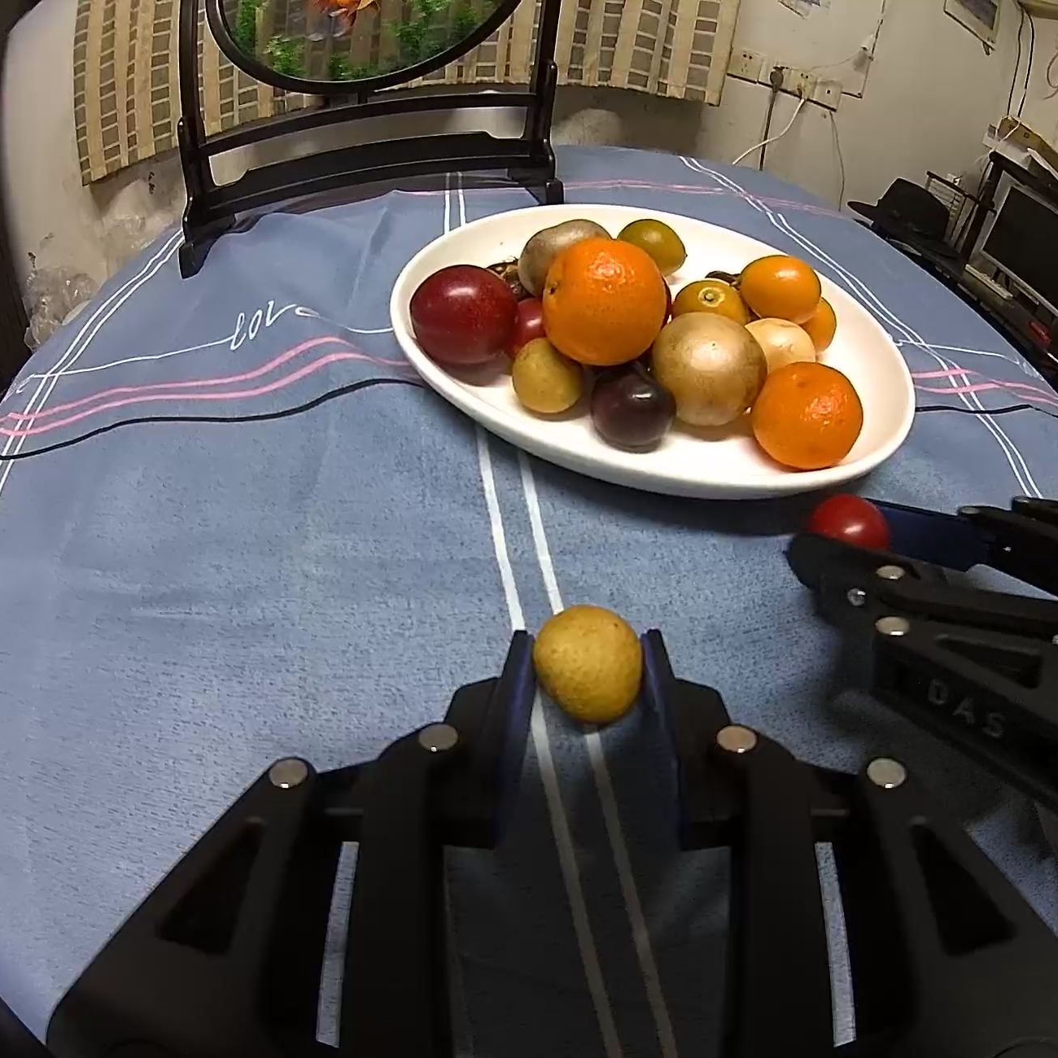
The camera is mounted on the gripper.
Is the width of the small yellow fruit above 1.2 cm?
A. No B. Yes
Answer: B
Which is farther from the spot the photo was taken from, the plate or the small yellow fruit?
A. the plate B. the small yellow fruit
Answer: A
